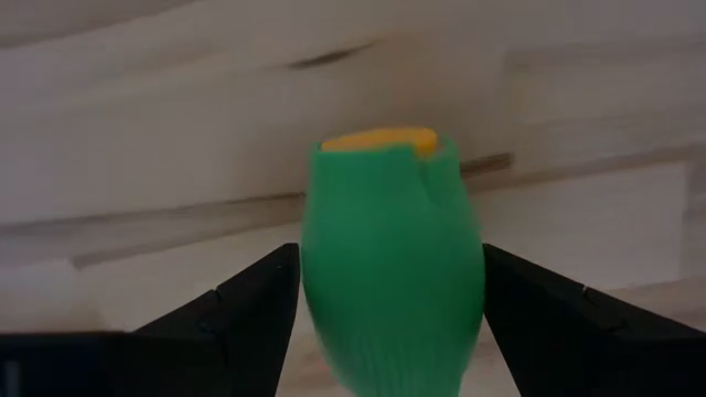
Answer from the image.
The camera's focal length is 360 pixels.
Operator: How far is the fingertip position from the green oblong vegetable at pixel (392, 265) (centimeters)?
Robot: The fingertips are 2.7 cm from the green oblong vegetable at pixel (392, 265).
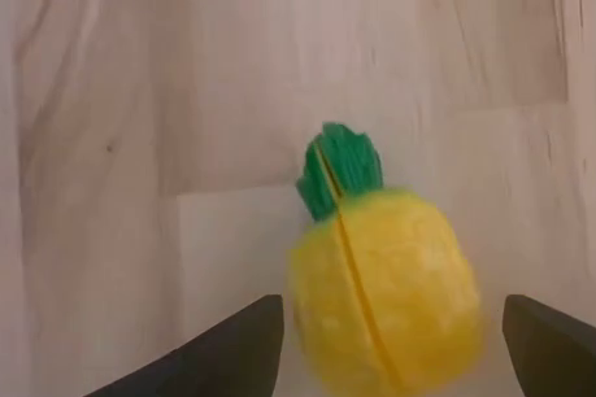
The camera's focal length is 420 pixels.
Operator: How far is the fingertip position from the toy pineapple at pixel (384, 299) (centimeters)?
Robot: The fingertips are 1.5 cm from the toy pineapple at pixel (384, 299).
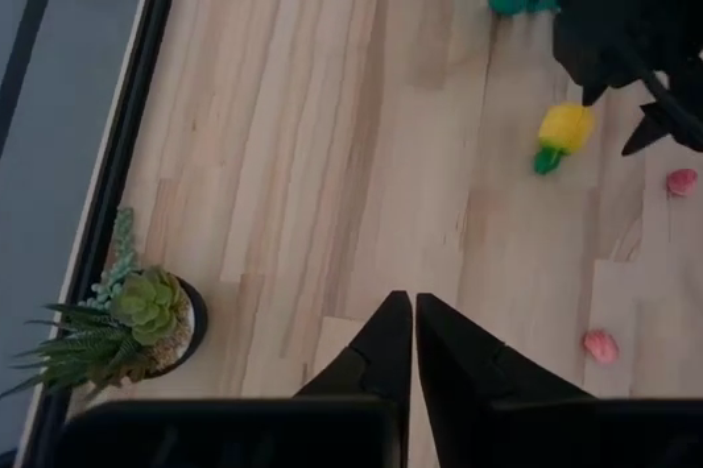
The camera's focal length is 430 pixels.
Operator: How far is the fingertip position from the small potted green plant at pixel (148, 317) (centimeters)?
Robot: The fingertips are 34.8 cm from the small potted green plant at pixel (148, 317).
